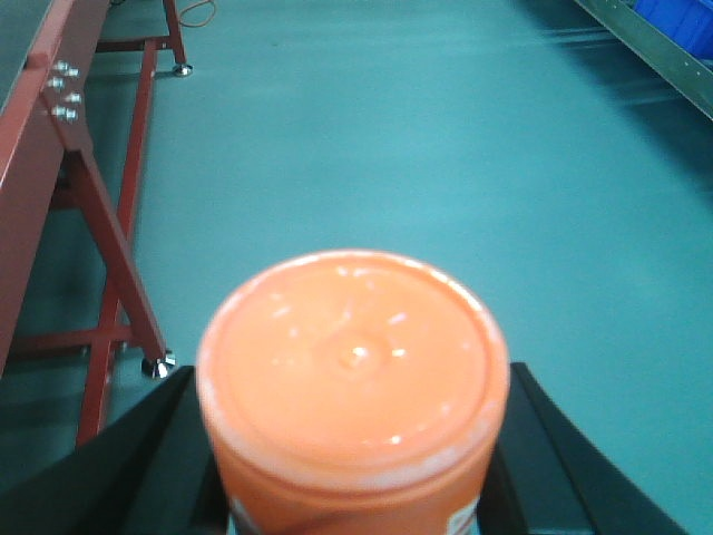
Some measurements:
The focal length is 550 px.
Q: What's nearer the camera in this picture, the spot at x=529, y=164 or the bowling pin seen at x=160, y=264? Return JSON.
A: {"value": null}
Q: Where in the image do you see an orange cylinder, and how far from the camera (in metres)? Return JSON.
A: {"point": [353, 358], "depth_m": 0.09}
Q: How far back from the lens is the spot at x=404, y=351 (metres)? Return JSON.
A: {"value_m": 0.09}
